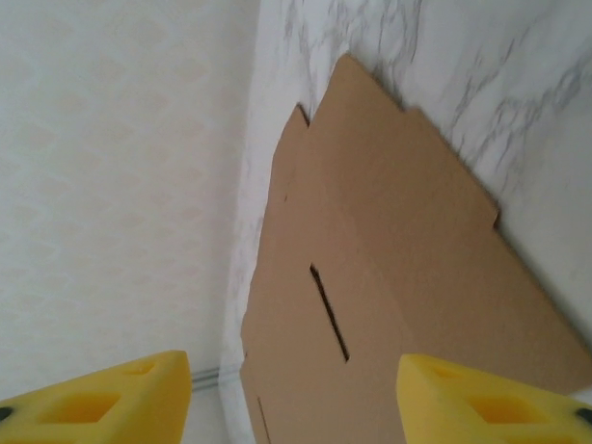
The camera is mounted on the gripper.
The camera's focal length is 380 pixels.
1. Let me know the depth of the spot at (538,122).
10 cm.
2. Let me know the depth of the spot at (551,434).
6 cm.
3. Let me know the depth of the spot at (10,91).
31 cm.
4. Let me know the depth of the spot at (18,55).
29 cm.
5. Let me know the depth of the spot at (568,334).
10 cm.
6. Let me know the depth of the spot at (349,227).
19 cm.
